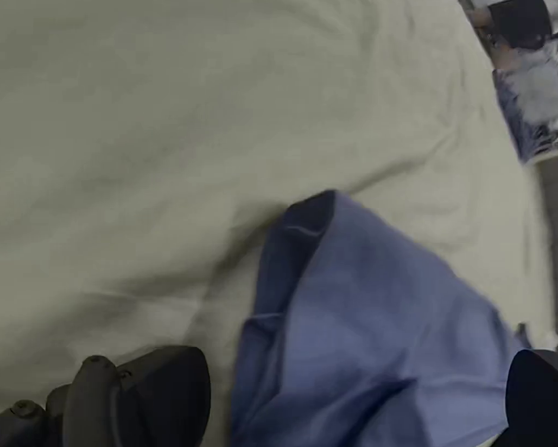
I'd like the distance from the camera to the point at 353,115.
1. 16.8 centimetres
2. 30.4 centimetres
1. 16.8 centimetres
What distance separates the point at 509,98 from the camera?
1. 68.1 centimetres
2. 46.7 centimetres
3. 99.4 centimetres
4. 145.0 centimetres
1. 68.1 centimetres
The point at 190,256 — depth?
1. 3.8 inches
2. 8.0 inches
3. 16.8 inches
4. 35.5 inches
1. 3.8 inches
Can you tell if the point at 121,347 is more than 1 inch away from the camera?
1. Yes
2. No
1. Yes
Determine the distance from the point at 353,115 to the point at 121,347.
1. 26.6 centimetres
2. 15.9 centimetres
2. 15.9 centimetres
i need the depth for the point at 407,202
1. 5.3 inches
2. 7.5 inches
2. 7.5 inches
